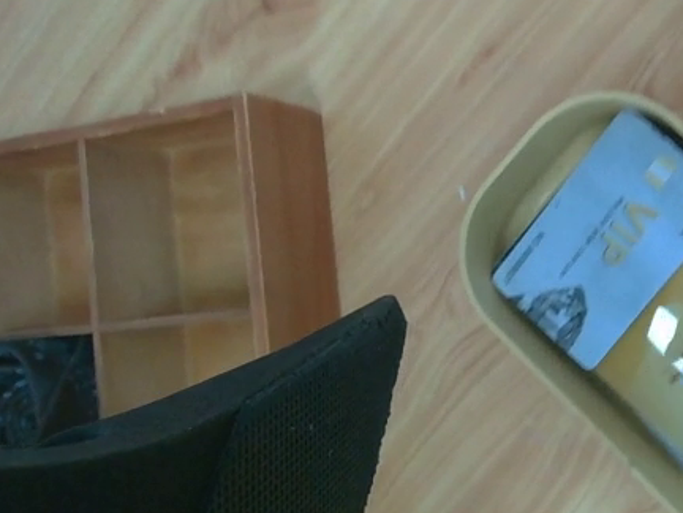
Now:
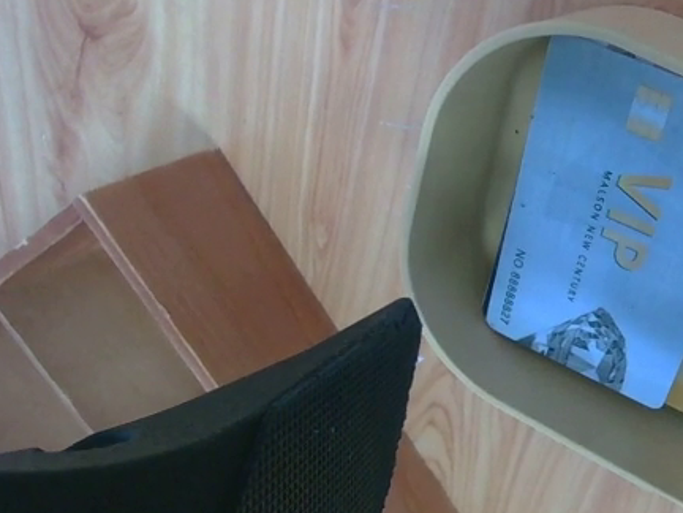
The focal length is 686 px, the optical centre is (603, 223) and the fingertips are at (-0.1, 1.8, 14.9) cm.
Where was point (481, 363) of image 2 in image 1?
[484, 299]
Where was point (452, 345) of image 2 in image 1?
[472, 278]
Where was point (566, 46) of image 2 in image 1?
[628, 120]
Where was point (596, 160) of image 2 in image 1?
[617, 190]
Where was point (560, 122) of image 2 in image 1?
[604, 160]
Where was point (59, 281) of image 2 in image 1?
[137, 159]
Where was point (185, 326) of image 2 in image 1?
[260, 209]
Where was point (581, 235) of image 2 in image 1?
[587, 234]
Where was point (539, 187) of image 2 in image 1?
[573, 197]
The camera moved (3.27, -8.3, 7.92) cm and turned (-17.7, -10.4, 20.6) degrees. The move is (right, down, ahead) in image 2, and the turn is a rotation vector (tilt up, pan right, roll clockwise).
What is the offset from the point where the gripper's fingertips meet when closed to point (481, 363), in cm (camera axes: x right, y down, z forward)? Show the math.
In image 1: (484, 299)
Lens distortion: small
Without the rotation = (484, 299) rotated by (17.7, 10.4, -20.6) degrees = (604, 104)
Shift in y = 104 - 363 = -259 px
Pixels from centre = 104 - 223 = -119 px
Depth = (focal length * move down - pixels from centre * move ahead) / shift = (686 * (-8.3) - (-119) * 7.92) / (-259) = (-5693.8 - (-942.48)) / (-259) = -4751.32 / (-259) = 18.3 cm
Right of the camera = (x - centre x) * depth / focal length = (481 - 603) * 18.3 / 686 = -3.3 cm
Down from the camera = (y - centre y) * depth / focal length = (363 - 223) * 18.3 / 686 = 3.7 cm
From the fingertips = (right, down, depth) - fingertips = (-3.3, 3.7, 18.3) - (-0.1, 1.8, 14.9) = (-3.2, 1.9, 3.4) cm
Between the fingers? no
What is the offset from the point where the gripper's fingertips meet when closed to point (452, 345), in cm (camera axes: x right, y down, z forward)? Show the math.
In image 1: (472, 278)
Lens distortion: small
Without the rotation = (472, 278) rotated by (17.7, 10.4, -20.6) degrees = (585, 89)
Shift in y = 89 - 345 = -256 px
Pixels from centre = 89 - 223 = -134 px
Depth = (focal length * move down - pixels from centre * move ahead) / shift = (686 * (-8.3) - (-134) * 7.92) / (-256) = (-5693.8 - (-1061.28)) / (-256) = -4632.52 / (-256) = 18.1 cm
Right of the camera = (x - centre x) * depth / focal length = (452 - 603) * 18.1 / 686 = -4.0 cm
Down from the camera = (y - centre y) * depth / focal length = (345 - 223) * 18.1 / 686 = 3.2 cm
From the fingertips = (right, down, depth) - fingertips = (-4.0, 3.2, 18.1) - (-0.1, 1.8, 14.9) = (-3.9, 1.4, 3.2) cm
Between the fingers? no
